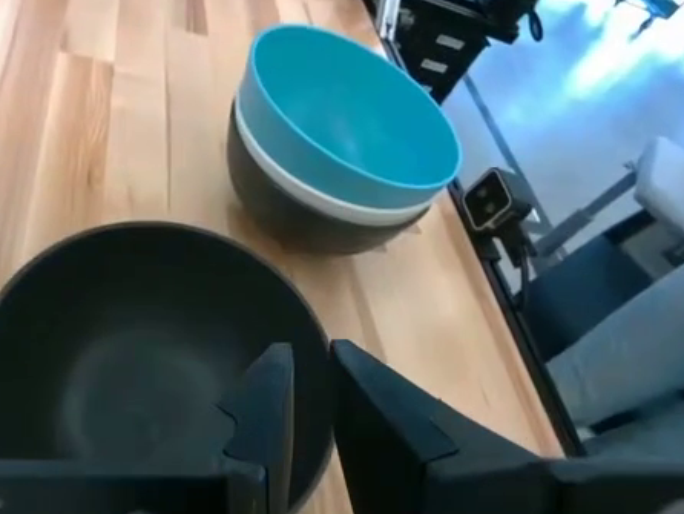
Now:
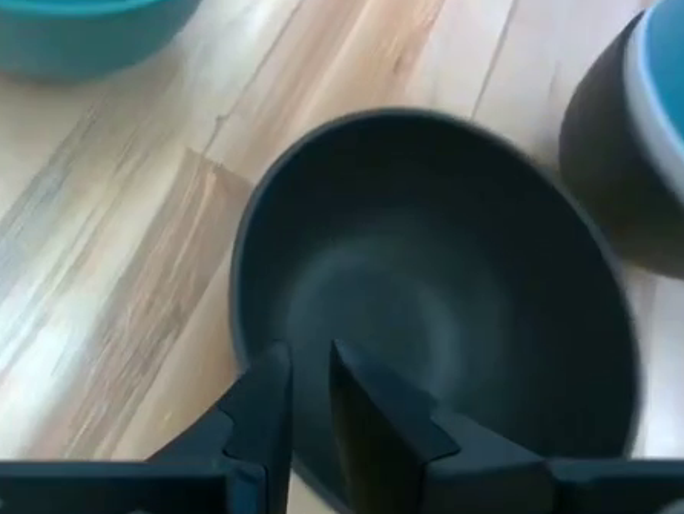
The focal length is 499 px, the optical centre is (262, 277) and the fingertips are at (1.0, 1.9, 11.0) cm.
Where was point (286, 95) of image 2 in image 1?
out of view
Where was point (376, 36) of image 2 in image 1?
[61, 165]
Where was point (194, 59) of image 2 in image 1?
out of view
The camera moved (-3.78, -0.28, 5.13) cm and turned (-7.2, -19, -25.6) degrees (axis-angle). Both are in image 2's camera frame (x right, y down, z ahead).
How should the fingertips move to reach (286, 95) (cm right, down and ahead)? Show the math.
Same point in image 1: out of view, so can't triangulate
Estimated depth ≈ 26.5 cm
Right of the camera = (x - centre x) · depth / focal length = (286 - 262) · 26.5 / 499 = 1.3 cm
Down from the camera = (y - centre y) · depth / focal length = (95 - 277) · 26.5 / 499 = -9.7 cm
Offset = (right, down, depth) - fingertips = (1.3, -9.7, 26.5) - (1.0, 1.9, 11.0) = (0.3, -11.6, 15.5) cm
Between the fingers? no
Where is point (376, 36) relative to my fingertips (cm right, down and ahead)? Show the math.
Same point in image 1: (61, 165)
Lens distortion: small
Without the rotation = (61, 165) rotated by (7.2, 19, 25.6) degrees = (306, 67)
Parallax in x = 306 - 376 = -70 px
Pixels from centre = 306 - 262 = 44 px
Depth = (focal length · move right - pixels from centre · move ahead) / parallax = (499 · (-3.78) - 44 · 5.13) / (-70) = (-1886.22 - 225.72) / (-70) = -2111.94 / (-70) = 30.2 cm
Right of the camera ≈ 7.0 cm
Down from the camera ≈ -14.8 cm
Offset = (right, down, depth) - fingertips = (7.0, -14.8, 30.2) - (1.0, 1.9, 11.0) = (6.0, -16.7, 19.2) cm
Between the fingers? no
